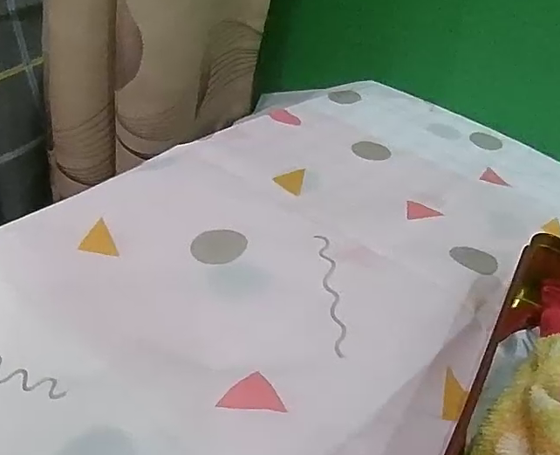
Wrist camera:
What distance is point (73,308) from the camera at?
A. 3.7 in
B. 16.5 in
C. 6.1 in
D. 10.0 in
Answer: D
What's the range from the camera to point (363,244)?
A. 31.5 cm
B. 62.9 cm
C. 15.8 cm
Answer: A
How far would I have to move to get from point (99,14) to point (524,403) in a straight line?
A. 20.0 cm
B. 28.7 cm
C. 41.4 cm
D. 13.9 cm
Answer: C
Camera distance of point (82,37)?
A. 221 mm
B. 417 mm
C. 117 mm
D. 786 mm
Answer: B
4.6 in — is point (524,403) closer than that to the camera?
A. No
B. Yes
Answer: A
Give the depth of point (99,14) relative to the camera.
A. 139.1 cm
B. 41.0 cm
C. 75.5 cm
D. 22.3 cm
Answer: B
